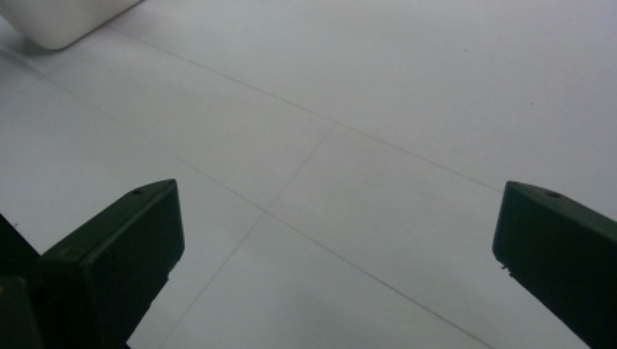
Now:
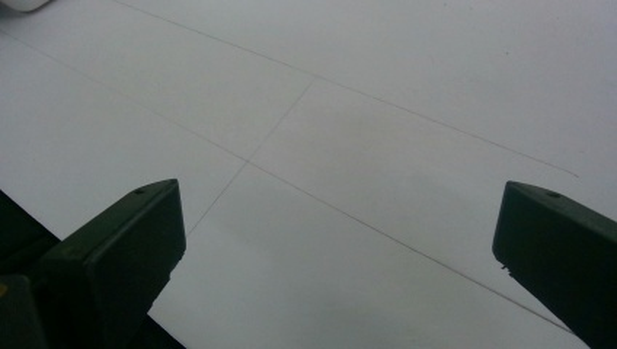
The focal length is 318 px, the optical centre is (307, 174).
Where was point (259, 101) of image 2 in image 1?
[279, 147]
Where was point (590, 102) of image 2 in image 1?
out of view
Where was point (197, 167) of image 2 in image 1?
[214, 216]
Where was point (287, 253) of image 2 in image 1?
[306, 315]
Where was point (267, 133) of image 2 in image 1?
[286, 181]
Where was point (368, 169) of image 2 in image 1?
[391, 225]
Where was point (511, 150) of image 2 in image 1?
hidden
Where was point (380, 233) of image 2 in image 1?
[404, 296]
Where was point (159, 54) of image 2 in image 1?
[180, 95]
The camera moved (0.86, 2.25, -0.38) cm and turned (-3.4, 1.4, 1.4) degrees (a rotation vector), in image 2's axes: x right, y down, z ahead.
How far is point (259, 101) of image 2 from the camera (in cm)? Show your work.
Same point in image 1: (279, 147)
Lens distortion: small
Corrected for the turn = (279, 147) rotated by (3.4, -1.4, -1.4) degrees = (270, 129)
Shift in y = 129 - 101 = 28 px
Pixels from centre = 129 - 174 = -45 px
Depth = (focal length * move down - pixels from centre * move ahead) / shift = (318 * 2.25 - (-45) * (-0.38)) / 28 = (715.5 - 17.1) / 28 = 698.4 / 28 = 24.9 cm
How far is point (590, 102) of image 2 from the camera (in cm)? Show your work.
Same point in image 1: out of view, so can't triangulate
Depth ~ 21.7 cm
